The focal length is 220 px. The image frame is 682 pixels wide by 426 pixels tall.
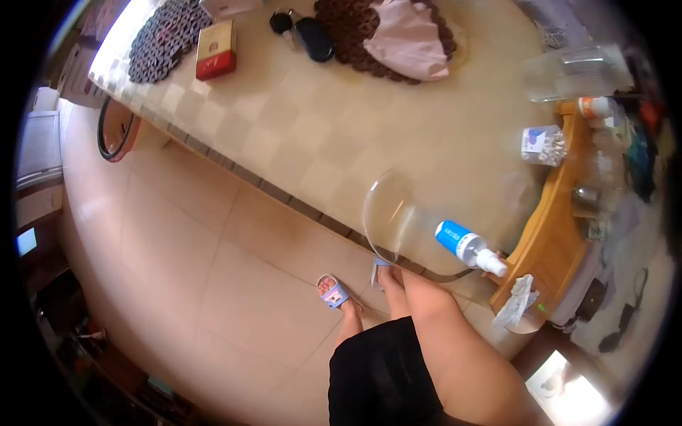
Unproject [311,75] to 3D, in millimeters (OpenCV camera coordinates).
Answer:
(-50, -172, 243)

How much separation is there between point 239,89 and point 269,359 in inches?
47.26

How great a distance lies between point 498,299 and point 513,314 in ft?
0.283

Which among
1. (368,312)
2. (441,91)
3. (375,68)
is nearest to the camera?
(375,68)

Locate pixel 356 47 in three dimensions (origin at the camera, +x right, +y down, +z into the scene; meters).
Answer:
(0.010, -0.214, 0.234)

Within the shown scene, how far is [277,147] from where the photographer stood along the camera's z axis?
0.259 metres

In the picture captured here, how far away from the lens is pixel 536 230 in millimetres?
269

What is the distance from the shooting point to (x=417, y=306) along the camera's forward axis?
14.38 inches

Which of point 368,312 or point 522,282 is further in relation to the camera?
point 368,312

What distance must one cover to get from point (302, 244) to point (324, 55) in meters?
0.629

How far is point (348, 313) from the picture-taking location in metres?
0.734

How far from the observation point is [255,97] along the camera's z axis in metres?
0.240

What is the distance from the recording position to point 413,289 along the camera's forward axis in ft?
1.250

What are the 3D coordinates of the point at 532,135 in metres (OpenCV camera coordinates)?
(0.324, -0.127, 0.269)

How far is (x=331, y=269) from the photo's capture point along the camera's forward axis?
2.571 ft

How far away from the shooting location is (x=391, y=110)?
26.6 centimetres

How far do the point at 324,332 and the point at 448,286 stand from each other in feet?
2.411

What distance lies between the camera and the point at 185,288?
774 mm

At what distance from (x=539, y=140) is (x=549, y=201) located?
10.9cm

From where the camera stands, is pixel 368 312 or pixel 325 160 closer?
pixel 325 160

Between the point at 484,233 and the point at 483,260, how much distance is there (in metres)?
0.145

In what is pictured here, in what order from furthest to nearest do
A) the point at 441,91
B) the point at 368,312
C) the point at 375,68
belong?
the point at 368,312 > the point at 441,91 > the point at 375,68
